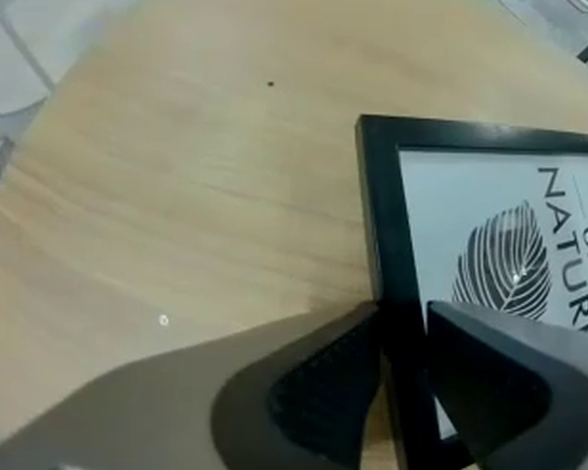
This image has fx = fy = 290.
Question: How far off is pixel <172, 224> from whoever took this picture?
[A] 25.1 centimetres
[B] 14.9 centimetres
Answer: B

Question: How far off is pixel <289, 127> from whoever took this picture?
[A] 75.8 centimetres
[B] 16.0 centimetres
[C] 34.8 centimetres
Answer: B

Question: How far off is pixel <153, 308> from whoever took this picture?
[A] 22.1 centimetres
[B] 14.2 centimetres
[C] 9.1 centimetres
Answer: B

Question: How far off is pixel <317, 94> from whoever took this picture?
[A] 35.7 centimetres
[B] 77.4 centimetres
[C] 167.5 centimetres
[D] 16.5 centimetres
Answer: D

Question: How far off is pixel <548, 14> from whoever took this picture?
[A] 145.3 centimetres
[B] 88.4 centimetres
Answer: B

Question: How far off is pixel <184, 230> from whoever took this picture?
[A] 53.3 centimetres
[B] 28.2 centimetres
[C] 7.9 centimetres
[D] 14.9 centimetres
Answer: D

